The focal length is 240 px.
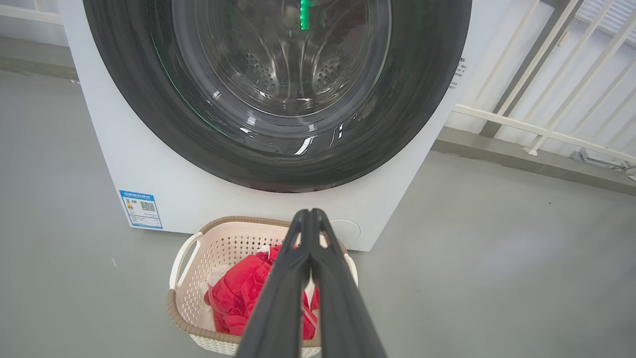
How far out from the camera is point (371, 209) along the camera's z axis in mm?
559

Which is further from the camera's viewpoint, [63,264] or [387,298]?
[387,298]

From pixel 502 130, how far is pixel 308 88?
1.60 metres

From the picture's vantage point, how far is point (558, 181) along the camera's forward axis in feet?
4.95

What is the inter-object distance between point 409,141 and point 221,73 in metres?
0.33

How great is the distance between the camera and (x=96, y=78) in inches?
13.20

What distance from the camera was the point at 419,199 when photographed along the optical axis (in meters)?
0.97

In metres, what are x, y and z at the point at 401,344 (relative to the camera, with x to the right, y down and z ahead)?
(0.183, 0.340, 0.526)

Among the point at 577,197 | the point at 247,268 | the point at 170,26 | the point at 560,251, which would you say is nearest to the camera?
the point at 170,26

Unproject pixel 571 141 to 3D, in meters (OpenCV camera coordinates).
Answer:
(1.572, -0.310, 1.430)

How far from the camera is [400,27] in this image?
34.2cm

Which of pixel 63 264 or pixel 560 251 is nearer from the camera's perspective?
pixel 63 264

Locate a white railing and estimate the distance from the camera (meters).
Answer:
(546,74), 1.255 meters

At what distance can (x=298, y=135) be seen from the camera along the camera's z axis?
43.8cm

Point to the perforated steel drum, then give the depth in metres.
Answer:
(283,69), 0.409 metres

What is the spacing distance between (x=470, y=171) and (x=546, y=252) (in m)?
0.52

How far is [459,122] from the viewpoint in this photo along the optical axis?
1.52m

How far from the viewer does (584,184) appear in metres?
1.52

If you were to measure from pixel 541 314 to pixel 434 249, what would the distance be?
381 mm
